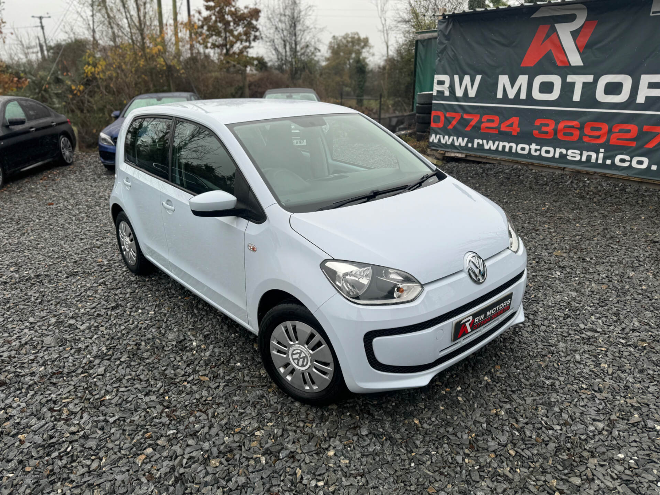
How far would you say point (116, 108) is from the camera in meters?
15.9

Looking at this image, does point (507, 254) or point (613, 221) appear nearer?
point (507, 254)

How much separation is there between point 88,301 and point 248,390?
2283 millimetres

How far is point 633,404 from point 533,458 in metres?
0.88

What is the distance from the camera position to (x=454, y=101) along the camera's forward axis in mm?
8680

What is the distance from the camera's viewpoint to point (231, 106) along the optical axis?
149 inches

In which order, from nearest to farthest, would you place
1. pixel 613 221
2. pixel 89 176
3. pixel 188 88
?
pixel 613 221
pixel 89 176
pixel 188 88

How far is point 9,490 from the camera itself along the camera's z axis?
2.47m

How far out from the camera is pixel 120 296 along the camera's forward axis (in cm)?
459

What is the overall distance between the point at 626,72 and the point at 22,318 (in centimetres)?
801

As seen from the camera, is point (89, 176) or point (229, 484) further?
point (89, 176)

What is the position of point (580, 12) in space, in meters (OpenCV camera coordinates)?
(3.66, -3.44, 6.84)

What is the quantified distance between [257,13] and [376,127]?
33.0 m

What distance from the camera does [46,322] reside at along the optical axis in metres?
4.15

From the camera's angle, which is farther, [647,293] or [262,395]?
[647,293]

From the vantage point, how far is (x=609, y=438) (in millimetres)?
2652

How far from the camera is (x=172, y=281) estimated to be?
484 centimetres

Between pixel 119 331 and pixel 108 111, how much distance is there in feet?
46.4

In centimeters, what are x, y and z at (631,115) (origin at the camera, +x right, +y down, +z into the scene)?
(430, -188, 666)

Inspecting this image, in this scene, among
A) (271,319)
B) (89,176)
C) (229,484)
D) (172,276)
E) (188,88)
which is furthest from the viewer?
(188,88)

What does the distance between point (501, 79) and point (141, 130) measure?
241 inches

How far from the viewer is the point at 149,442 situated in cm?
274

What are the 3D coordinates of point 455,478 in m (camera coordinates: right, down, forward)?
(0.66, 1.21, 2.45)
